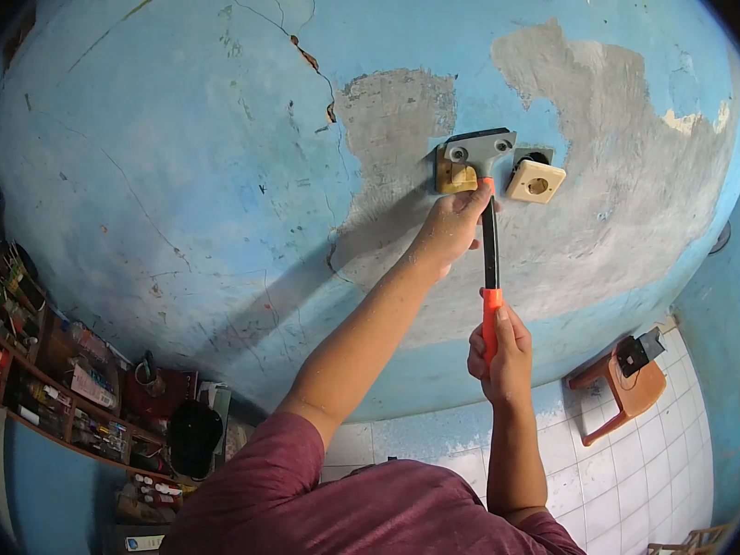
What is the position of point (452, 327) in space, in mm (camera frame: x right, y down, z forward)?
(215, 129, 710)

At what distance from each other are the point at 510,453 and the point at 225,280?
56.5cm

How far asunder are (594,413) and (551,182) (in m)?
1.813

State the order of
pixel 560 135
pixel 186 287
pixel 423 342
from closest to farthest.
1. pixel 560 135
2. pixel 186 287
3. pixel 423 342

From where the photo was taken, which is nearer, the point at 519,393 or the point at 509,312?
the point at 519,393

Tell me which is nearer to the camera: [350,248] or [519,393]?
[519,393]

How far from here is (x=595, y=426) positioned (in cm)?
117.5

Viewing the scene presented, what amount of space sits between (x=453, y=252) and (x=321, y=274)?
27.9 centimetres

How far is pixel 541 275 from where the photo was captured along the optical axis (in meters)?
0.584

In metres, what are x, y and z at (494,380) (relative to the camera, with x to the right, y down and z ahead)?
(0.151, 0.124, 0.305)

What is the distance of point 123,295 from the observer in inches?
19.75

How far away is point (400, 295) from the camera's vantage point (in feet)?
1.042

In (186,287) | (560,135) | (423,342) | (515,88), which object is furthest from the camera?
(423,342)

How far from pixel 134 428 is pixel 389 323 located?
2.836ft

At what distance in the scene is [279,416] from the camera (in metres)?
0.291

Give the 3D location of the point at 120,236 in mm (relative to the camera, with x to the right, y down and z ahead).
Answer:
(-472, -83, 380)

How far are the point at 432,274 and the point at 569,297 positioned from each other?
2.097ft

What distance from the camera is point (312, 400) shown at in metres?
0.316

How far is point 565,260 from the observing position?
21.52 inches

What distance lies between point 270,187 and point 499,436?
18.70 inches

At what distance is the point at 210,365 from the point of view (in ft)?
2.520

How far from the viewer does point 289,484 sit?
0.205m
